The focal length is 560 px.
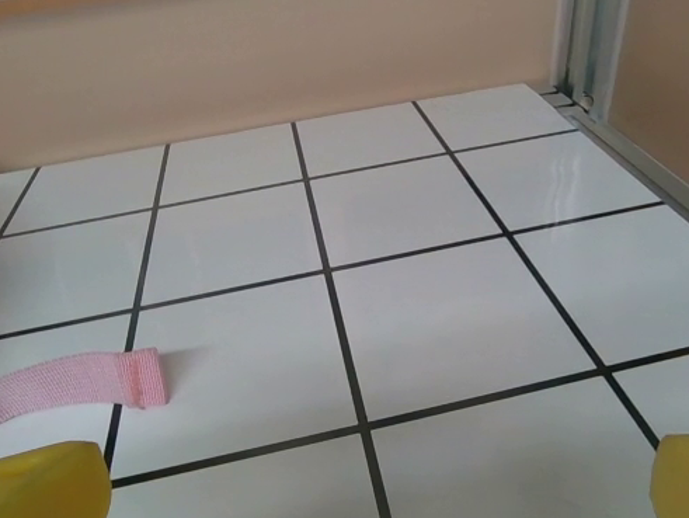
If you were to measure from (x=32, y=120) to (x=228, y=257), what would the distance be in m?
0.257

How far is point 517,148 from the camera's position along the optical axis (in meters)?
0.374

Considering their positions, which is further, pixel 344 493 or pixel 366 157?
pixel 366 157

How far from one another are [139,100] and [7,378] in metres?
0.273

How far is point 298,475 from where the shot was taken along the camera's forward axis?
0.201 meters

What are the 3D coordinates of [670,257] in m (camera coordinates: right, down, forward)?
(0.163, -0.001, 0.269)

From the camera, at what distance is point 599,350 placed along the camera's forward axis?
8.98 inches

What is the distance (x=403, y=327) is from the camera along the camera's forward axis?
0.253m

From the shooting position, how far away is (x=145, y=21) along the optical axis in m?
0.426

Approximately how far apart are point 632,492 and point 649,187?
20.2cm

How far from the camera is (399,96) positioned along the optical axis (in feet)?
1.597

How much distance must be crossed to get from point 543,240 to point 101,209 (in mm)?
281

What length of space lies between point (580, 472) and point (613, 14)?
0.391 metres

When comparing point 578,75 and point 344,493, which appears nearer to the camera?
point 344,493

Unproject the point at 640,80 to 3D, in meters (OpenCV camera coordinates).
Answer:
(0.229, -0.138, 0.418)

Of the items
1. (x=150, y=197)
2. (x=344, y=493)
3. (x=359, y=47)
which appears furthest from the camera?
(x=359, y=47)

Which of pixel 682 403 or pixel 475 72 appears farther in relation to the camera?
pixel 475 72

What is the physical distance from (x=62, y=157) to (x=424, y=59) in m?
0.318

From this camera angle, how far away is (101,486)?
0.093 m

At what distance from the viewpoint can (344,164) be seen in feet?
1.259

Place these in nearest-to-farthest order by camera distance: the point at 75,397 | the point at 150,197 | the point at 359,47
the point at 75,397
the point at 150,197
the point at 359,47

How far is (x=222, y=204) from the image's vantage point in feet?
1.186

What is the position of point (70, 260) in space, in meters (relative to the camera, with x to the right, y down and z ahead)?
(-0.161, 0.001, 0.331)
